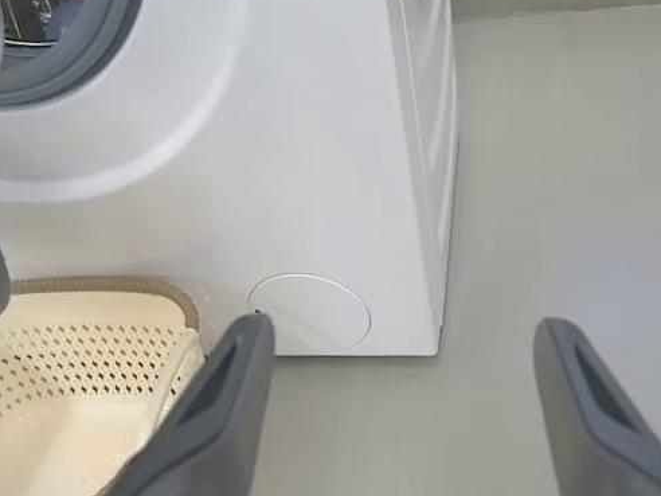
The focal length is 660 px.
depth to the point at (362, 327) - 57.2cm
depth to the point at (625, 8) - 108.5cm
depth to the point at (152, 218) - 52.5cm
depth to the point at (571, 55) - 99.8cm
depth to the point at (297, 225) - 50.1cm
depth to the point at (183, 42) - 43.1cm
